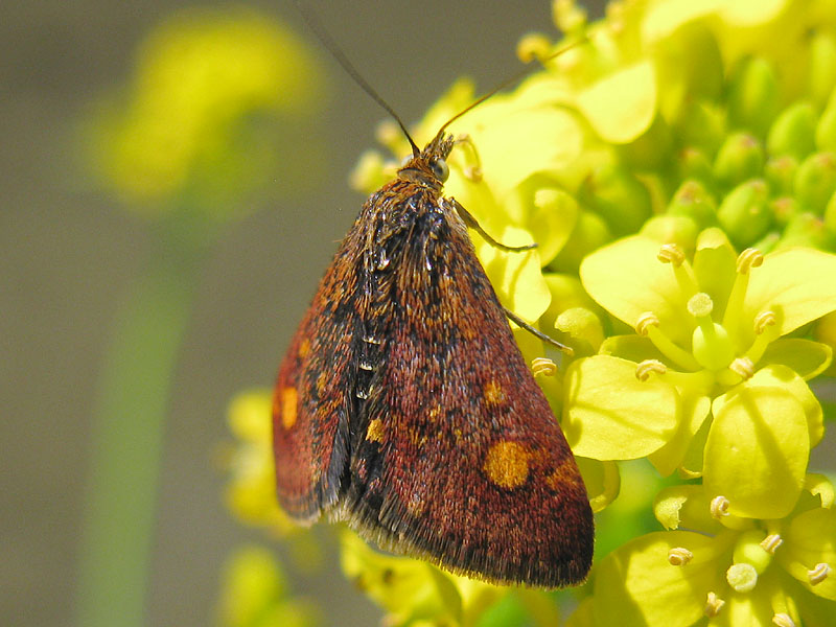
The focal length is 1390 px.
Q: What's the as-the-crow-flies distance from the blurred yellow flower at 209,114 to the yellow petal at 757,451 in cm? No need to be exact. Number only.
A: 4
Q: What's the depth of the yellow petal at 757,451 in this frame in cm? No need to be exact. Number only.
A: 3
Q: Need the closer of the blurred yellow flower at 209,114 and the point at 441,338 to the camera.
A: point at 441,338
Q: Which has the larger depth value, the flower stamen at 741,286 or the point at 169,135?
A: point at 169,135
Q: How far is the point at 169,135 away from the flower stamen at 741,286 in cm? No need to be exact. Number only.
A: 4
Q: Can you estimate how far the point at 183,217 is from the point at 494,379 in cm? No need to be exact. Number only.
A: 3
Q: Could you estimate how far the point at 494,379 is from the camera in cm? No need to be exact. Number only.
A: 3
